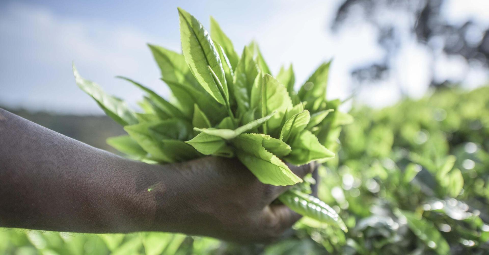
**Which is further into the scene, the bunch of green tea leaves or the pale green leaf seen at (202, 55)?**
The bunch of green tea leaves

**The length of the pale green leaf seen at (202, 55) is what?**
About 6.5 centimetres

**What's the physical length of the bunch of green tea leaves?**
About 20.8 centimetres

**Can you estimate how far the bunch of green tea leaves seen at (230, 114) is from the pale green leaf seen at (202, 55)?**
About 5.8 centimetres

